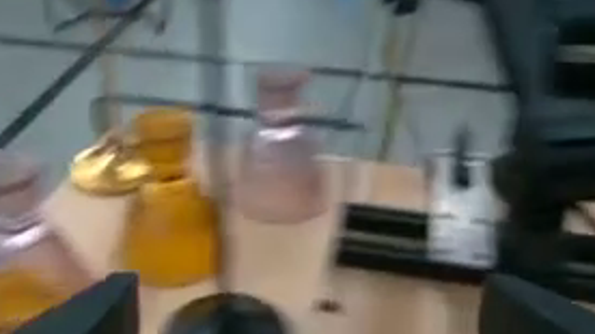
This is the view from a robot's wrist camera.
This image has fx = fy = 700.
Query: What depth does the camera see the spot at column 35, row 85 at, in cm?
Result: approximately 276.1 cm
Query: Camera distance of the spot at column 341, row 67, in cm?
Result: approximately 297.1 cm
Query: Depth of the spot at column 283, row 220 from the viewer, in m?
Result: approximately 0.457 m
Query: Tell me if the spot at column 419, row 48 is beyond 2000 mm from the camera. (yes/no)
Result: yes
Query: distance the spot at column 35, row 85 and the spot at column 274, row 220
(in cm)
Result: approximately 255.6 cm
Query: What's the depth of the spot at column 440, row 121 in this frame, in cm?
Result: approximately 267.6 cm
